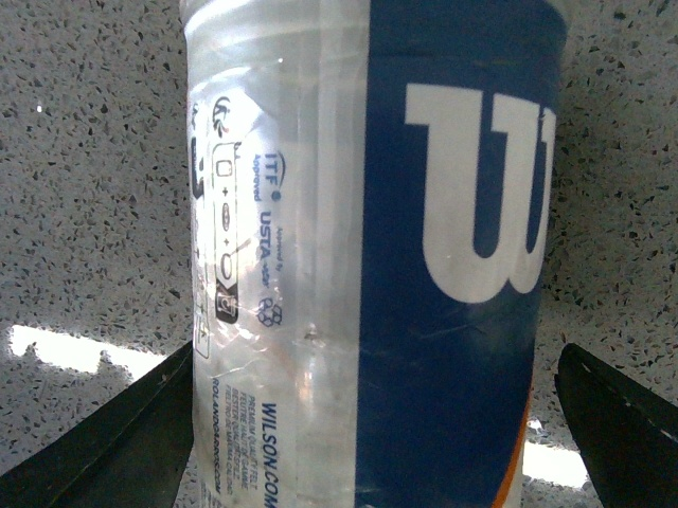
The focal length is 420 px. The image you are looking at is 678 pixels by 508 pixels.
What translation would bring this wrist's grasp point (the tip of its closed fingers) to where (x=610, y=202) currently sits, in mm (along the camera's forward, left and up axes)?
(19, -70, 39)

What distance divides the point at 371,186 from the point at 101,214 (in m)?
0.117

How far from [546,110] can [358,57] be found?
1.36 inches

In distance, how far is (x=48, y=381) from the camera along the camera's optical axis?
0.156 meters

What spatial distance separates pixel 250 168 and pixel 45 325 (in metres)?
0.133

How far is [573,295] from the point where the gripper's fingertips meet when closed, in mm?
68

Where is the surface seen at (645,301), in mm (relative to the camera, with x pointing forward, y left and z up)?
(122, -90, -12)

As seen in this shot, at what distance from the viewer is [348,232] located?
6.4cm

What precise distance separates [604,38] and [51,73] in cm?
16.8

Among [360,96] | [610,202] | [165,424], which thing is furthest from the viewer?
[610,202]

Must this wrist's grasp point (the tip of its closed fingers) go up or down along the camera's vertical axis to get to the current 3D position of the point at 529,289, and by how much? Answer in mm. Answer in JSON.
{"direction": "up", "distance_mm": 17}

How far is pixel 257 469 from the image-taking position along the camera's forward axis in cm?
7.3

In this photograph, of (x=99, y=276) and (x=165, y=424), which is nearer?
(x=165, y=424)

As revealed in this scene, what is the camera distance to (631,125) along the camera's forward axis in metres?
0.116

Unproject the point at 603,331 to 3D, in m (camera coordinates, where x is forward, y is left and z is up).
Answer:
(0.125, -0.079, -0.022)

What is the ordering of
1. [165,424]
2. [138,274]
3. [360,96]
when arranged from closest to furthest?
[360,96], [165,424], [138,274]

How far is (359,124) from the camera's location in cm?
6.1

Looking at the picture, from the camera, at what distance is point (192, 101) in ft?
0.252

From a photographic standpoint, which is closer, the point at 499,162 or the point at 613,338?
the point at 499,162

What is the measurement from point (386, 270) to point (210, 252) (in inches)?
1.23

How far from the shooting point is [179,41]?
129 mm

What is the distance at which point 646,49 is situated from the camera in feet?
0.369

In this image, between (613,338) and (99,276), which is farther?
(99,276)

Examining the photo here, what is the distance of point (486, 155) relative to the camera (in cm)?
6.4

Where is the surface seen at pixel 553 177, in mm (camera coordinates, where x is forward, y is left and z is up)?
(120, -61, 24)

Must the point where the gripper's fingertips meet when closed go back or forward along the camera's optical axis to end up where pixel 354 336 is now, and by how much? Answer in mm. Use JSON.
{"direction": "back", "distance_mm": 35}
